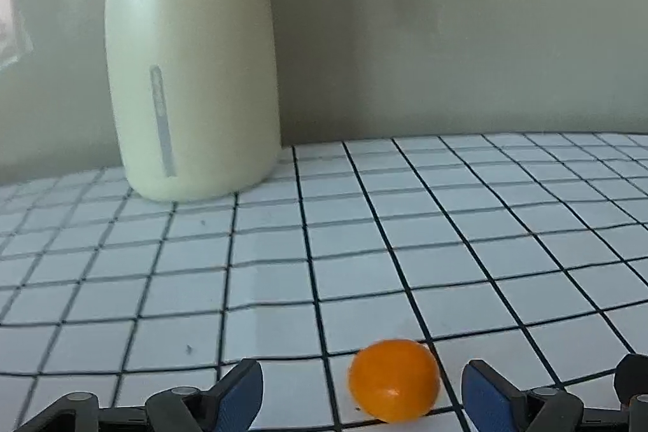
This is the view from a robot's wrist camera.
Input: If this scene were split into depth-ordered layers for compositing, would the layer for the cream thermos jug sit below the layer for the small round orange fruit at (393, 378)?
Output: yes
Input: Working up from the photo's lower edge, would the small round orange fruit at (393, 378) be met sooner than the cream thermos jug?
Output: yes
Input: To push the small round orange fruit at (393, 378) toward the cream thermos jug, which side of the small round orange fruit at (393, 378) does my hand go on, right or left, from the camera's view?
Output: right
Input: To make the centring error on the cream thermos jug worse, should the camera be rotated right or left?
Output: right
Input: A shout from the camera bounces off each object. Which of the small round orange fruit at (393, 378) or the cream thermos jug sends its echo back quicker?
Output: the small round orange fruit
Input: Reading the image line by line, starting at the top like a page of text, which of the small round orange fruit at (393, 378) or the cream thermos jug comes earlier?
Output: the cream thermos jug
